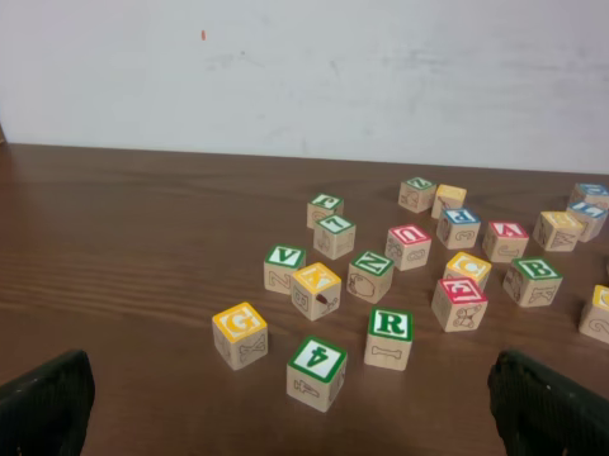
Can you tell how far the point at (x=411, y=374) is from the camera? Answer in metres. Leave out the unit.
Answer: 0.294
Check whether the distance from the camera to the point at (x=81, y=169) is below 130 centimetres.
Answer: Yes.
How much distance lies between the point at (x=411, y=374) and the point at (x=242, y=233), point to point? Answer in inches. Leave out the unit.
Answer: 8.9
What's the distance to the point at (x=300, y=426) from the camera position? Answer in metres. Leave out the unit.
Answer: 0.257
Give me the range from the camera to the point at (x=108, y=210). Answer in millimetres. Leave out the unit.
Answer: 476
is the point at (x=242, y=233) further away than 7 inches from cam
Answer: Yes.
